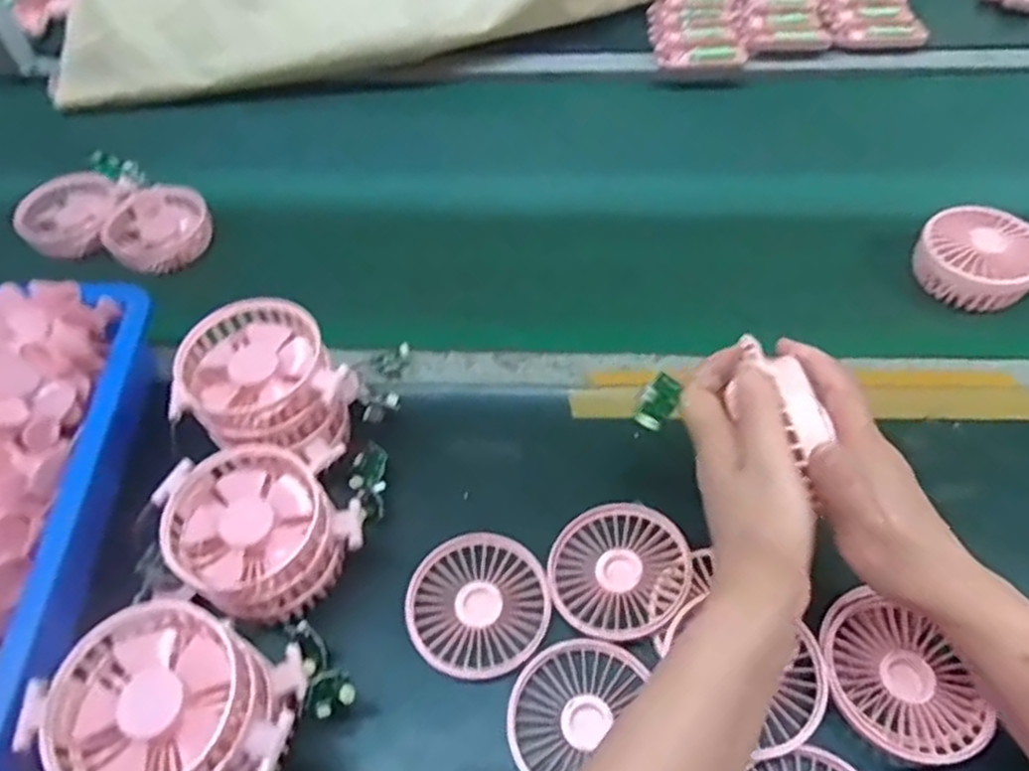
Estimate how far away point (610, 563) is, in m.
0.46
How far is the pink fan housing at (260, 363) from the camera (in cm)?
48.2
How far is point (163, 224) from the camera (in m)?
0.68
